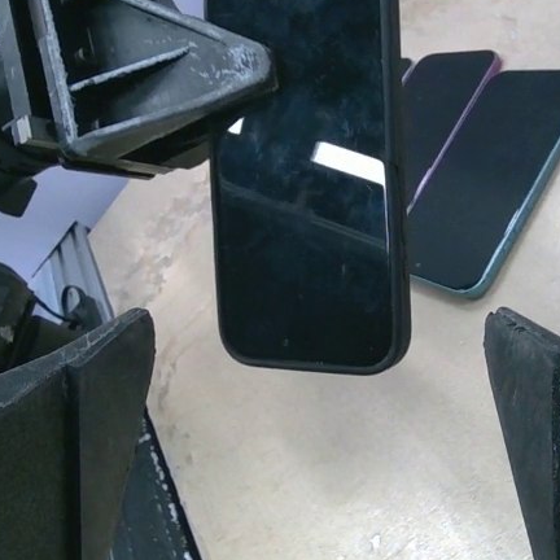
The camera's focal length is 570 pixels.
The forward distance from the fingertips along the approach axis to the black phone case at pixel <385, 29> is 3.4in.
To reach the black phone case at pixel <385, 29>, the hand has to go right.
